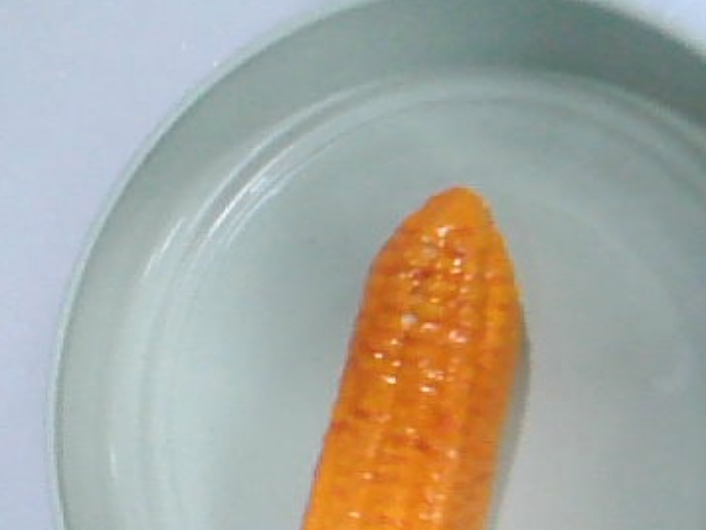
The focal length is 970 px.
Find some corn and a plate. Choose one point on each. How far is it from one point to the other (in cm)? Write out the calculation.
Corn: pixel (400, 491), depth ≈ 19.9 cm
Plate: pixel (701, 422), depth ≈ 22.3 cm
Gap across the image ≈ 6.8 cm
Depth gap = 22.3 − 19.9 = 2.4 cm
Total distance = √(gap across the image² + depth gap²) = √(6.8² + 2.4²) = 7.2 cm
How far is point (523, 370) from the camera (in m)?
0.233
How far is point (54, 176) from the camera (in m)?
0.272
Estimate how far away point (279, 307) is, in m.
0.246
